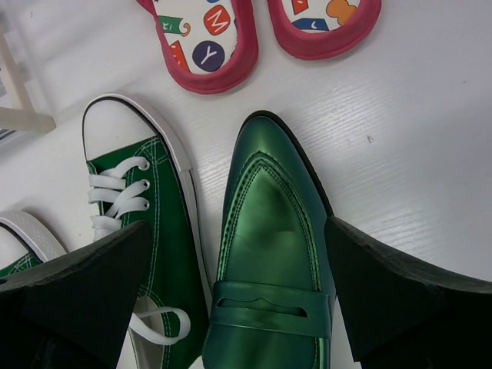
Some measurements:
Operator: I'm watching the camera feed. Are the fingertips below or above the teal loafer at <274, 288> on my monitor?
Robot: In the photo, the fingertips are above the teal loafer at <274, 288>.
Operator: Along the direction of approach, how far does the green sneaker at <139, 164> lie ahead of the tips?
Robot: Approximately 9.7 centimeters.
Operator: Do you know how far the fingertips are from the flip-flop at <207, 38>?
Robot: That's about 16.8 centimeters.
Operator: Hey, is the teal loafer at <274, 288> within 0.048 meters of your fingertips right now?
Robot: No.
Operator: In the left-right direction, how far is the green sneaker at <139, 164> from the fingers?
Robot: Should be 8.5 centimeters to the left.
